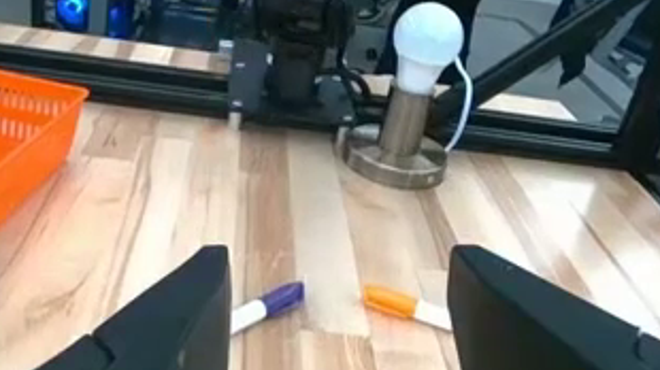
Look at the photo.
(1) How wide is the round white bulb where the fingers would close on it? In cm, please. No need to be exact.
Solution: about 5 centimetres
(2) Give the true size of the round white bulb along its longest axis. In cm, please. No need to be exact.
Solution: about 8 centimetres
